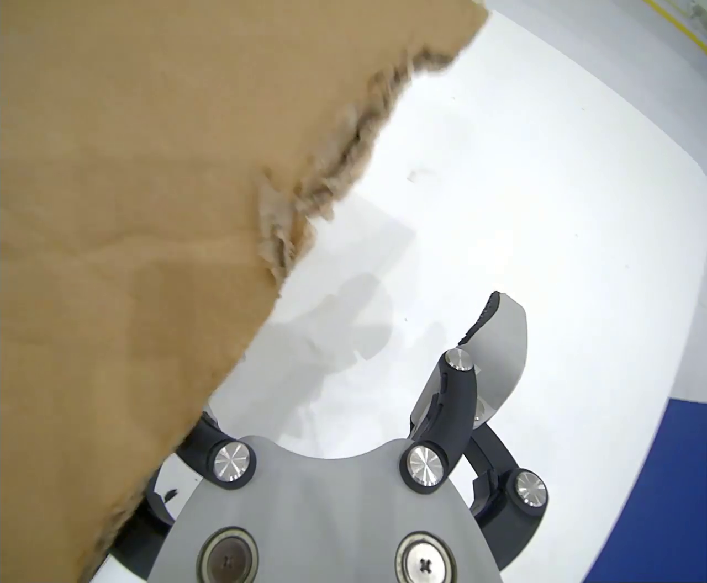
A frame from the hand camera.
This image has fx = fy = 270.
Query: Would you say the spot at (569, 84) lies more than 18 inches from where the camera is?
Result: Yes
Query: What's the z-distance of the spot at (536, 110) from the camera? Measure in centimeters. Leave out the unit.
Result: 102.5
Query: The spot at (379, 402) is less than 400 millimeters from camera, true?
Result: No
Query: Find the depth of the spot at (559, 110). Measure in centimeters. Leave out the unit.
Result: 104.3
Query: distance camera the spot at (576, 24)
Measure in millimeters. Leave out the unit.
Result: 1144
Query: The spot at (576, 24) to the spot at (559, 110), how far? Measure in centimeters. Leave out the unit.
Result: 64.1
